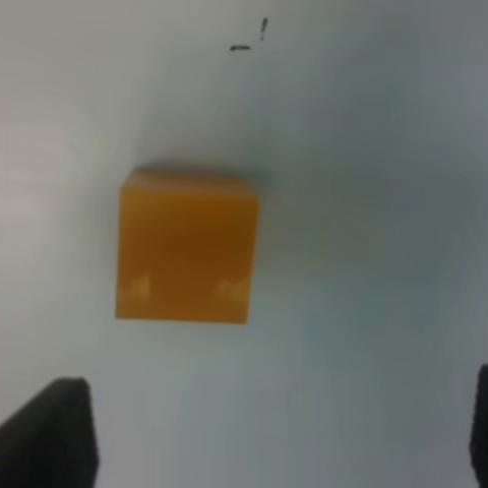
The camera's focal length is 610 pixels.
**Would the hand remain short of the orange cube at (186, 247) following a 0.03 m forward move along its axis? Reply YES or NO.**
YES

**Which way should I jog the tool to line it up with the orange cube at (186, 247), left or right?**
left

